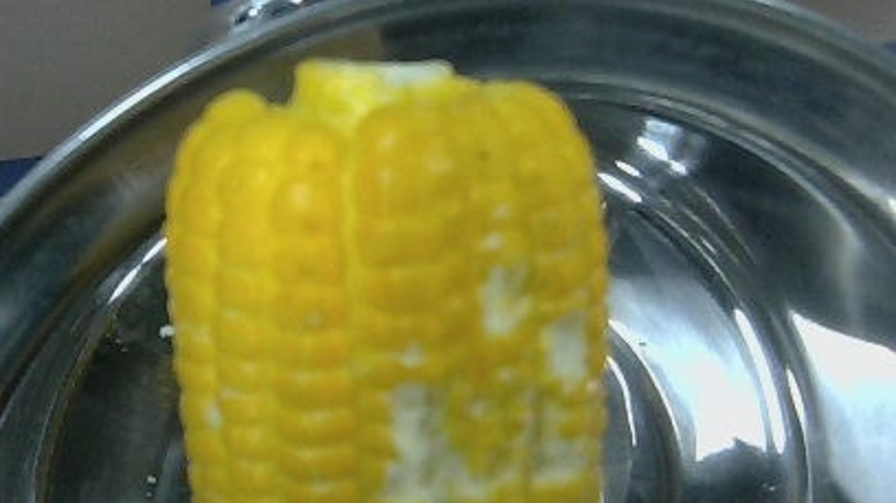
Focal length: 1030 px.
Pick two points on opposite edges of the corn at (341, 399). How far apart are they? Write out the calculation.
Real size: about 4.8 cm
Edges: (183, 399), (602, 399)
Size in pixels = 602 - 183 = 419 px
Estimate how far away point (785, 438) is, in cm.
25.2
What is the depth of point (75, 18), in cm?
29.5
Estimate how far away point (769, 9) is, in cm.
17.1
